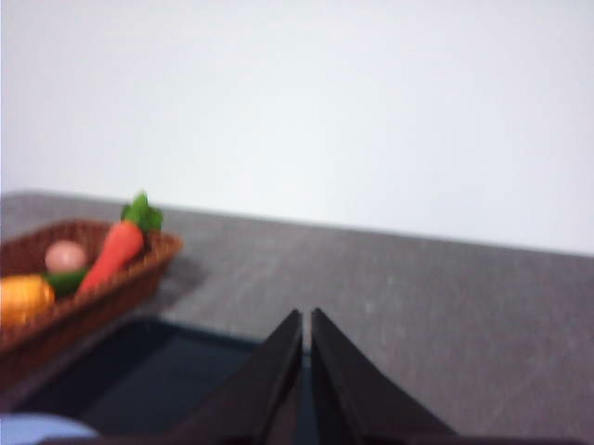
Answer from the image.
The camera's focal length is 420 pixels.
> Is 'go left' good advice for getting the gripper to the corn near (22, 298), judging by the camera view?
yes
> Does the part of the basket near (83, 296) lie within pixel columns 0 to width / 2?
yes
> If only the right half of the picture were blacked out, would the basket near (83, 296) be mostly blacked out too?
no
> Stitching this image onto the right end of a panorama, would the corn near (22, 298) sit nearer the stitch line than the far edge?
yes
